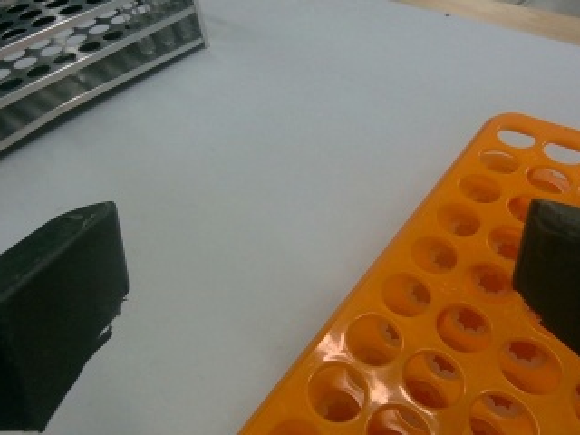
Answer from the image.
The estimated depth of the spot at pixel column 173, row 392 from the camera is 18 centimeters.
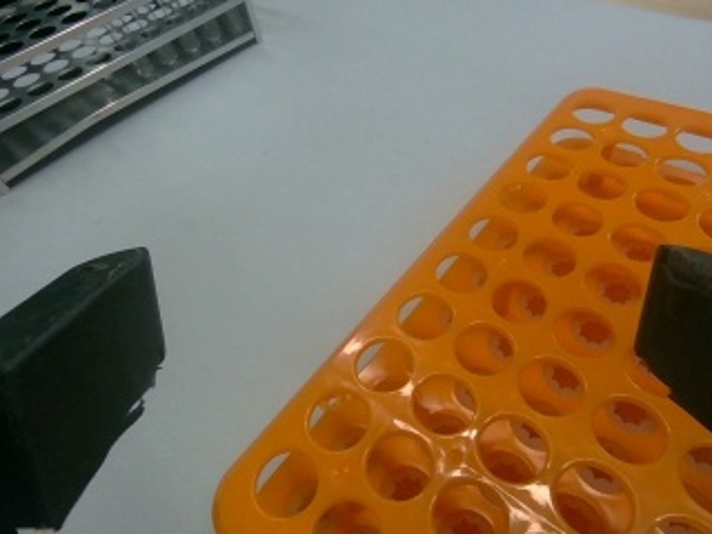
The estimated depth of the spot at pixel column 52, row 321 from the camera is 6 centimeters.
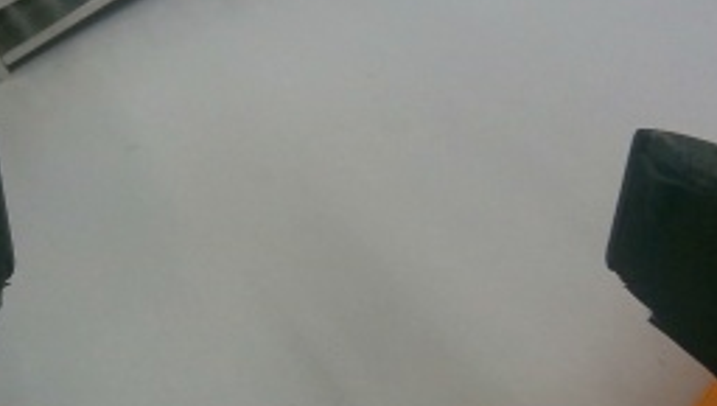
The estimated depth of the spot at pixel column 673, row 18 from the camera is 29 centimeters.
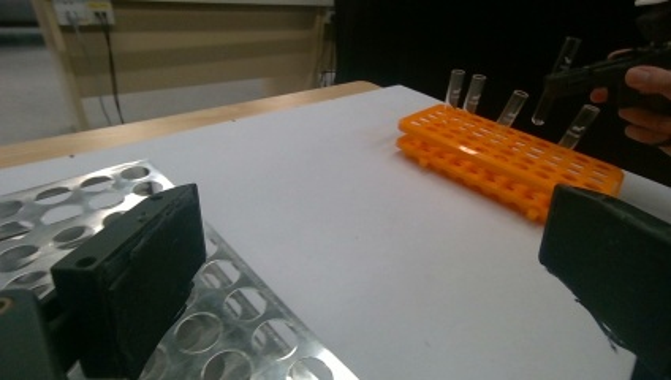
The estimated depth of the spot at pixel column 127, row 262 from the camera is 6 centimeters.
